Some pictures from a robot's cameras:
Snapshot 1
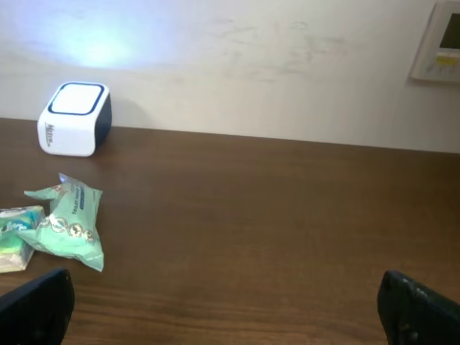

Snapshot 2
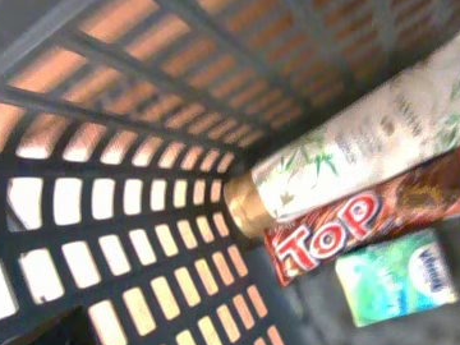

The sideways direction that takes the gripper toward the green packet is right.
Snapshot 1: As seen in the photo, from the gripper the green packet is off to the left.
